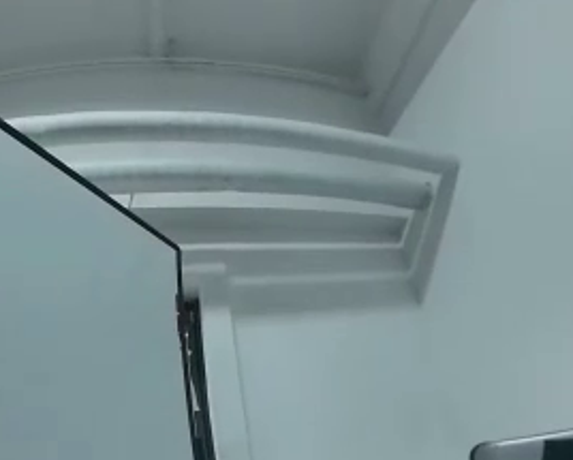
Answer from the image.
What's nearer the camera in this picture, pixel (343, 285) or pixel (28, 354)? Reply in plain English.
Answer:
Pixel (28, 354) is nearer.
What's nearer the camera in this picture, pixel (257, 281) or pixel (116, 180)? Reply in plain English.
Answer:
Pixel (116, 180) is nearer.
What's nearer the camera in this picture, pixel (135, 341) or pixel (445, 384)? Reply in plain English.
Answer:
Pixel (135, 341) is nearer.
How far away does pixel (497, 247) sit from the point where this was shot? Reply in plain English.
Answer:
About 113.3cm from the camera.
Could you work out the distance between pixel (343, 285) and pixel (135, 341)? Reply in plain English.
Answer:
Close to 102.8cm.
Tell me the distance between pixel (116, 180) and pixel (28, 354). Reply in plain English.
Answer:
Just about 82.2cm.
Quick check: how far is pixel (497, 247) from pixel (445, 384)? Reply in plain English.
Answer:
Roughly 65.8cm.
